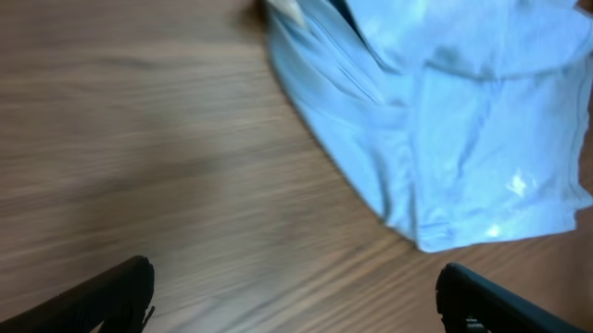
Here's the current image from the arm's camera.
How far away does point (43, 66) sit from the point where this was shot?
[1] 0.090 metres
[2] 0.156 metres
[2]
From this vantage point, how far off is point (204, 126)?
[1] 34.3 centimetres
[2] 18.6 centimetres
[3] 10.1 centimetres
[2]
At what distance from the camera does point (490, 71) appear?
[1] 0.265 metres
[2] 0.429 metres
[1]
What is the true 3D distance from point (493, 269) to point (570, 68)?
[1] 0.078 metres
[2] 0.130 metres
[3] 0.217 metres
[3]
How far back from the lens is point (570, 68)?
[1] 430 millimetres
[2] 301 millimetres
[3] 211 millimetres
[2]
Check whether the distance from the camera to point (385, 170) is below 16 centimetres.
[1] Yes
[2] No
[2]
